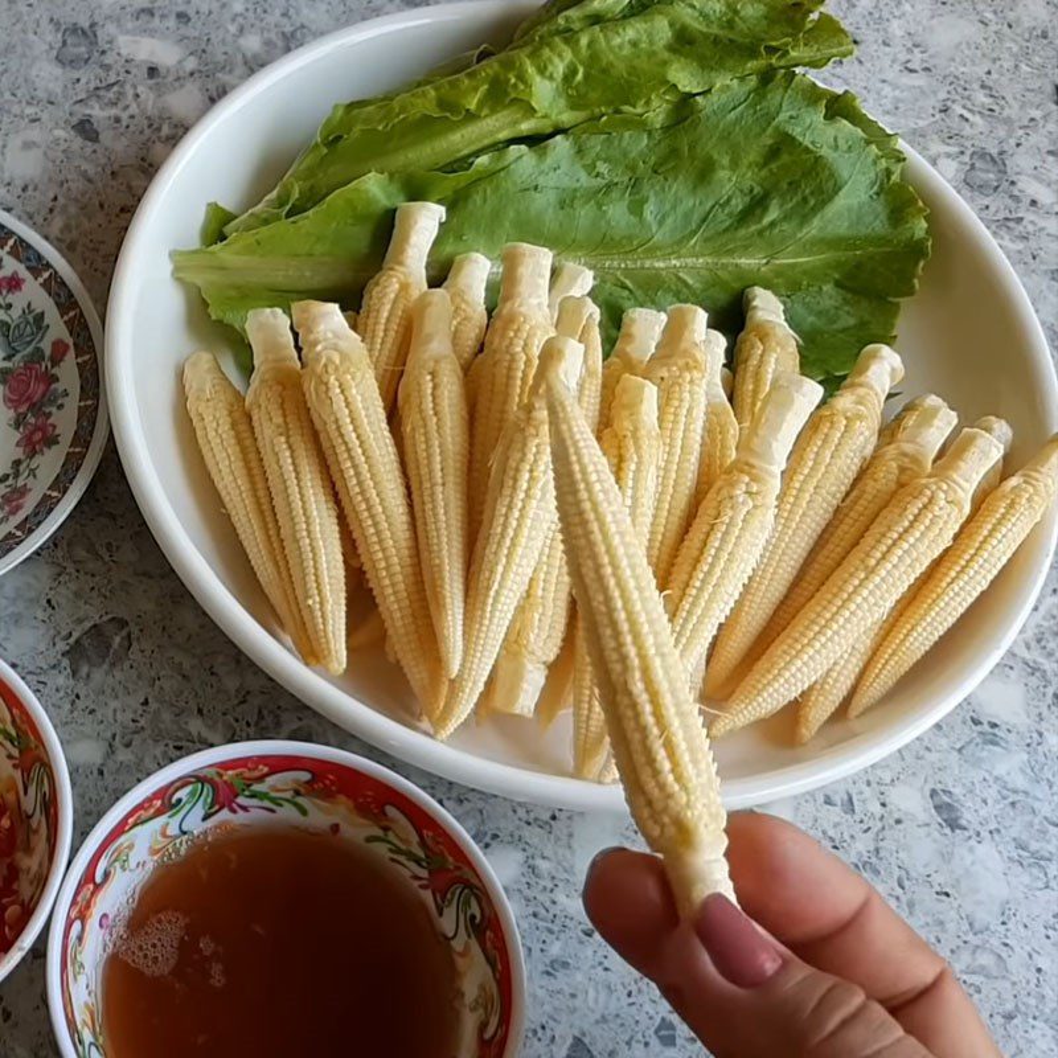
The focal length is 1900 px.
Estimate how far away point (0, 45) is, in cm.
53.2
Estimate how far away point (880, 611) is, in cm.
45.6
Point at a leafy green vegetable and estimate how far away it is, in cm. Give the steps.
Location: (640, 214)
Endpoints: (175, 257), (921, 204)
Apparent size = sqrt((921 - 175)**2 + (257 - 204)**2) = 748 px
True size ~ 20.0 cm
Depth = focal length * true size / apparent size = 1900 * 20.0 / 748 = 50.8 cm
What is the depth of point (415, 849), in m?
0.409
